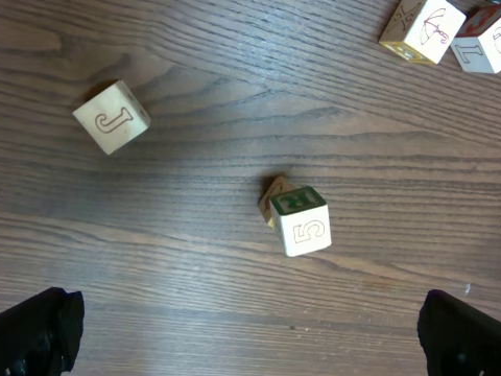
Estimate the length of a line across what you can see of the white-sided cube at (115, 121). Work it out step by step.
Actual size ≈ 3.0 cm
Edges: (97, 95), (129, 141)
Size in pixels = √((129 - 97)² + (141 - 95)²) = 56 px
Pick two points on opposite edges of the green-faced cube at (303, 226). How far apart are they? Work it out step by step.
Actual size ≈ 4.1 cm
Edges: (294, 190), (310, 252)
Size in pixels = √((310 - 294)² + (252 - 190)²) = 64 px
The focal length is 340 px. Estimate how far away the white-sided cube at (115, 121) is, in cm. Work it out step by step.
Distance = focal length · actual size / size in pixels = 340 · 3.0 / 56 = 18.2 cm
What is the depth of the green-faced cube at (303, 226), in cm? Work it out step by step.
Distance = focal length · actual size / size in pixels = 340 · 4.1 / 64 = 21.8 cm
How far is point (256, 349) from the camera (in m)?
0.33
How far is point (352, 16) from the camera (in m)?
0.22
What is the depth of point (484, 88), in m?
0.26
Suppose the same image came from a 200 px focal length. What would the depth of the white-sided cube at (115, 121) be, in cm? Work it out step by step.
Distance = focal length · actual size / size in pixels = 200 · 3.0 / 56 = 10.7 cm
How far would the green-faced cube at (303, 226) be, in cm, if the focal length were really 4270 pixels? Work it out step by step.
Distance = focal length · actual size / size in pixels = 4270 · 4.1 / 64 = 273.5 cm
